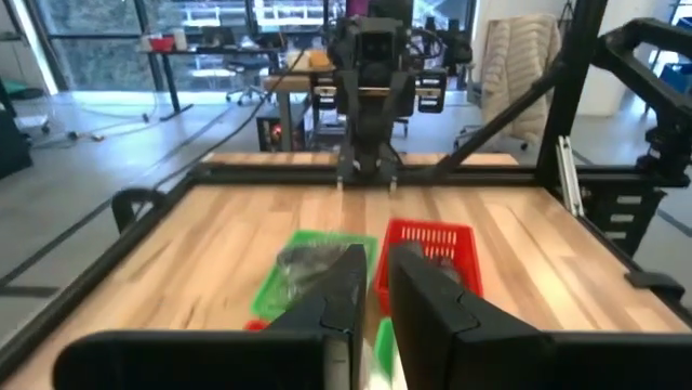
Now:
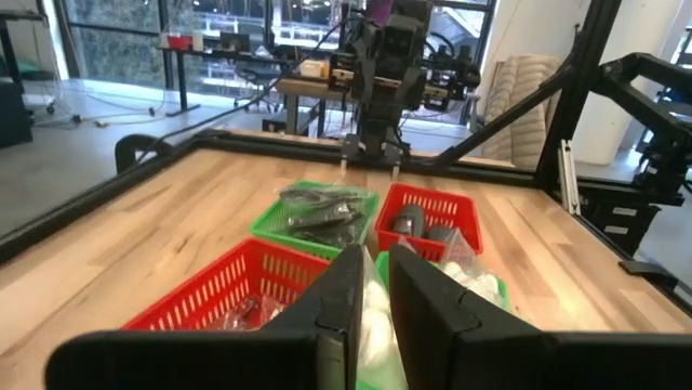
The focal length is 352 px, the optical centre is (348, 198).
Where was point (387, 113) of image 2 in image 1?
[378, 132]
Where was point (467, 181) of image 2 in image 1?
[466, 187]
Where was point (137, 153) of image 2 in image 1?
[134, 206]
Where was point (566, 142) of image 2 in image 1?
[563, 138]
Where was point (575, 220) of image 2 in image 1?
[578, 222]
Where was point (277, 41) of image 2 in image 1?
[261, 24]
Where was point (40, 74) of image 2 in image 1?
[29, 92]
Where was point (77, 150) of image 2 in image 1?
[78, 168]
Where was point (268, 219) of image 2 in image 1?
[267, 291]
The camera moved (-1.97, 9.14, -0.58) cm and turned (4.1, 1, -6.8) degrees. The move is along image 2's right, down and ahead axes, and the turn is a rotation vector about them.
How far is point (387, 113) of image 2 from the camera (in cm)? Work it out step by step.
In image 1: (378, 132)
Lens distortion: small
Corrected for the turn = (378, 132) rotated by (-4.1, -1, 6.8) degrees = (378, 161)
Parallax in y = 161 − 113 = 48 px
Pixels from centre = 161 − 198 = -37 px
Depth = (focal length × move down − pixels from centre × move ahead) / parallax = (352 × 9.14 − (-37) × (-0.58)) / 48 = (3217.28 − 21.46) / 48 = 3195.82 / 48 = 66.6 cm
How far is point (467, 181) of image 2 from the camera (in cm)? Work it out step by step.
In image 1: (466, 187)
Lens distortion: small
Corrected for the turn = (466, 187) rotated by (-4.1, -1, 6.8) degrees = (458, 226)
Parallax in y = 226 − 181 = 45 px
Pixels from centre = 226 − 198 = 28 px
Depth = (focal length × move down − pixels from centre × move ahead) / parallax = (352 × 9.14 − 28 × (-0.58)) / 45 = (3217.28 − (-16.24)) / 45 = 3233.52 / 45 = 71.9 cm
